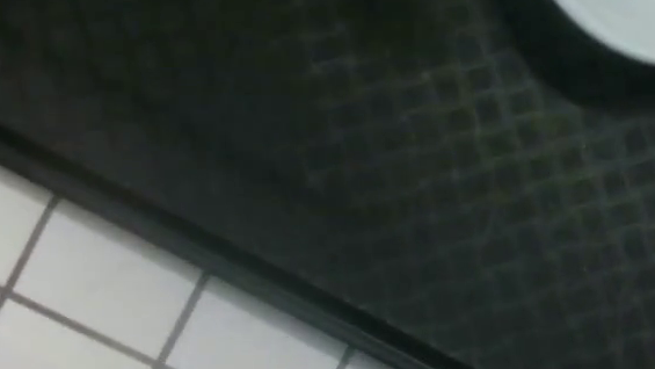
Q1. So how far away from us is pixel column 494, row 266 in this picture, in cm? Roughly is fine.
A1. 32 cm

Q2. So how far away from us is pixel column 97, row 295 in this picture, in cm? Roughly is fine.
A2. 32 cm

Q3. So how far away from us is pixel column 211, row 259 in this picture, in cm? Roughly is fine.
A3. 31 cm

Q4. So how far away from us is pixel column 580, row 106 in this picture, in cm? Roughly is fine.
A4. 33 cm

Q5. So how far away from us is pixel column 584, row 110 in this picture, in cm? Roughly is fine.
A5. 33 cm

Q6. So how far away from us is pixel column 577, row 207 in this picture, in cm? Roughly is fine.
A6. 32 cm

